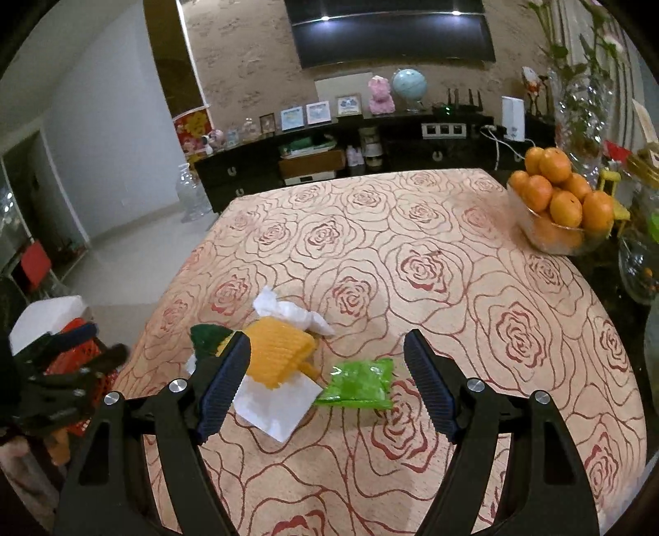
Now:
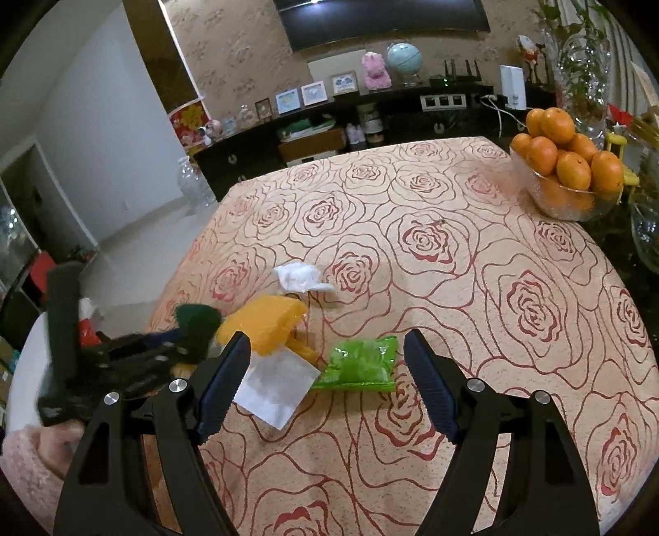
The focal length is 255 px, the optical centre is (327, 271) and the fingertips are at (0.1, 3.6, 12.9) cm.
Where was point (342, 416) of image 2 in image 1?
[340, 431]
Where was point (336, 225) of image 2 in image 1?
[336, 249]
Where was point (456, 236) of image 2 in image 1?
[451, 266]
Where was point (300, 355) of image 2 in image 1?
[301, 370]
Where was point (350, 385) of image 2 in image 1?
[349, 402]
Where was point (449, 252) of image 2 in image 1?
[443, 282]
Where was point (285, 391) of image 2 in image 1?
[285, 403]
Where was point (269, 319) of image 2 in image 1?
[271, 332]
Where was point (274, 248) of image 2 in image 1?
[274, 267]
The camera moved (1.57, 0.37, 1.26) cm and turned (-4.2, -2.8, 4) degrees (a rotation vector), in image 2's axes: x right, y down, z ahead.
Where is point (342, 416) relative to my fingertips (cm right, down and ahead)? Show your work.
Same point in image 1: (340, 431)
Lens distortion: large, but it mostly cancels out here
With the camera's turn undone = (340, 431) rotated by (4.2, 2.8, -4) degrees = (362, 405)
Shift in x = 362 − 342 = 20 px
Pixels from centre = 362 − 327 = 35 px
Depth = (focal length × move right − pixels from centre × move ahead) / shift = (255 × 1.57 − 35 × 1.26) / 20 = (400.35 − 44.1) / 20 = 356.25 / 20 = 17.8 cm
Right of the camera ≈ 1.2 cm
Down from the camera ≈ 11.5 cm
Offset = (right, down, depth) − fingertips = (1.2, 11.5, 17.8) − (0.1, 3.6, 12.9) = (1.1, 7.9, 4.9) cm
Between the fingers? no
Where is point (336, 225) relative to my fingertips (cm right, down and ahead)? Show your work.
Same point in image 1: (336, 249)
Lens distortion: too large to triangulate
Depth by eye ≈ 34.5 cm
Right of the camera = (x − centre x) × depth / focal length = (336 − 327) × 34.5 / 255 = 1.2 cm
Down from the camera = (y − centre y) × depth / focal length = (225 − 271) × 34.5 / 255 = -6.2 cm
Offset = (right, down, depth) − fingertips = (1.2, -6.2, 34.5) − (0.1, 3.6, 12.9) = (1.1, -9.8, 21.6) cm
Between the fingers? no
